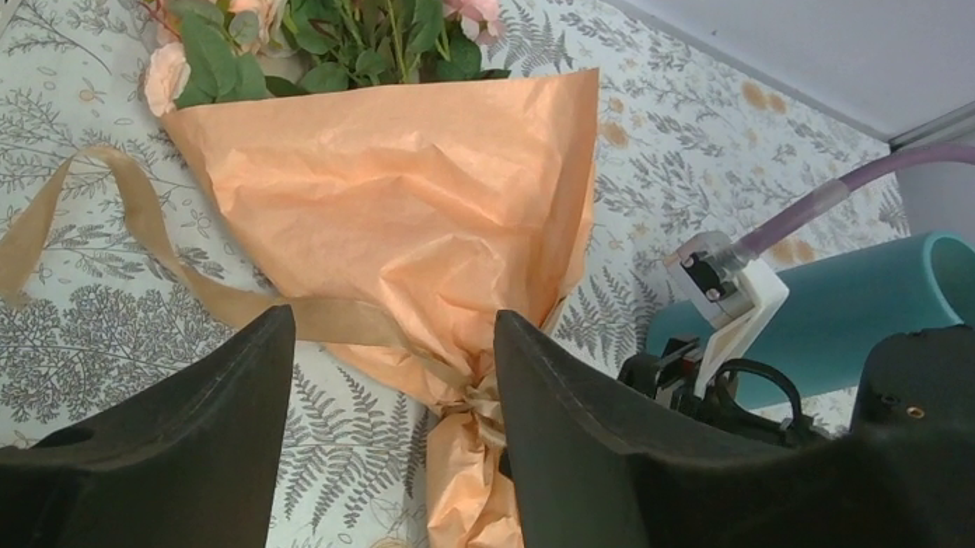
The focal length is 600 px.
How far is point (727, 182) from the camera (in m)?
0.639
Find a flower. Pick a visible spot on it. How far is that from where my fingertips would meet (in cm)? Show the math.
Where the fingertips would meet: at (397, 325), depth ≈ 14.9 cm
Flower: at (166, 80), depth ≈ 38.2 cm
Forward = object depth - fingertip depth = 38.2 - 14.9 = 23.3 cm
Right of the fingertips ≈ -15.1 cm
Down from the fingertips ≈ -12.6 cm
Total distance = sqrt(forward^2 + right^2 + down^2) = sqrt(23.3^2 + (-15.1)^2 + (-12.6)^2) = 30.5 cm
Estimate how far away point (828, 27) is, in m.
0.694
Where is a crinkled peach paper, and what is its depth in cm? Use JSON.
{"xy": [401, 194], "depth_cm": 39.6}
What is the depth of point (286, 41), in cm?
45.5
